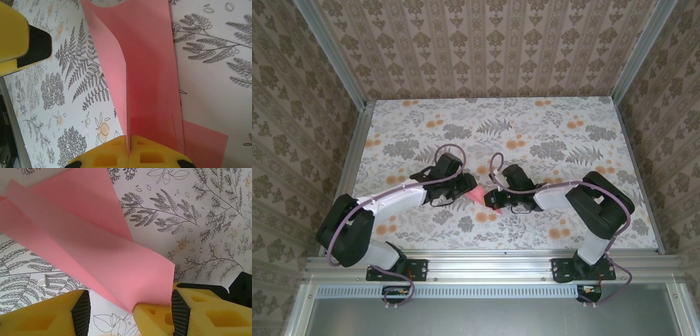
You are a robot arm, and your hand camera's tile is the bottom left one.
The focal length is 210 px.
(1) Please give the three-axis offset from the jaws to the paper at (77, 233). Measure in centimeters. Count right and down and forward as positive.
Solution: [-3.5, -0.5, +5.2]
